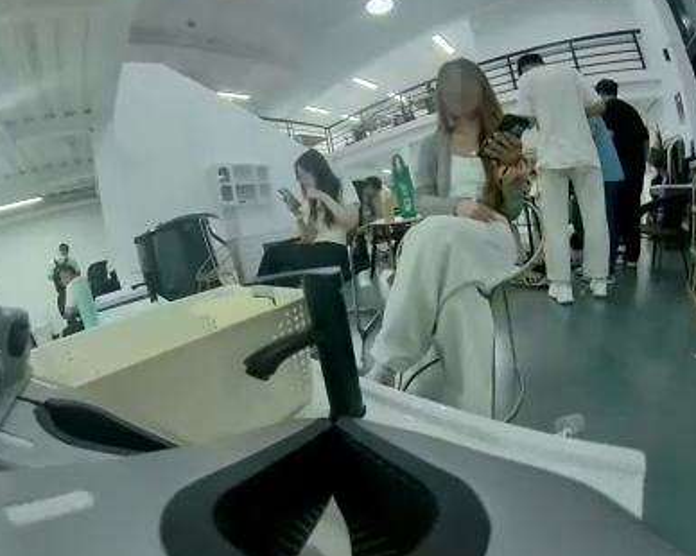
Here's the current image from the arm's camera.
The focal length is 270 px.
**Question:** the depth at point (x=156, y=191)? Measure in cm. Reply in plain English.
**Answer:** Point (x=156, y=191) has a depth from the camera of 288.7 cm.

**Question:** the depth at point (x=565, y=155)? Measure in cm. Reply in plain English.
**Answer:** Point (x=565, y=155) has a depth from the camera of 137.9 cm.

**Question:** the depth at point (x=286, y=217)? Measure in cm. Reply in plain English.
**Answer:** Point (x=286, y=217) has a depth from the camera of 453.3 cm.

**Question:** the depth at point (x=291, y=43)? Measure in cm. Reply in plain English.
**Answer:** Point (x=291, y=43) has a depth from the camera of 478.0 cm.

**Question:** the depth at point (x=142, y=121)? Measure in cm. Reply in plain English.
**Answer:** Point (x=142, y=121) has a depth from the camera of 267.4 cm.

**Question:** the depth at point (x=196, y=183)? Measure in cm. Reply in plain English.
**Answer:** Point (x=196, y=183) has a depth from the camera of 333.5 cm.

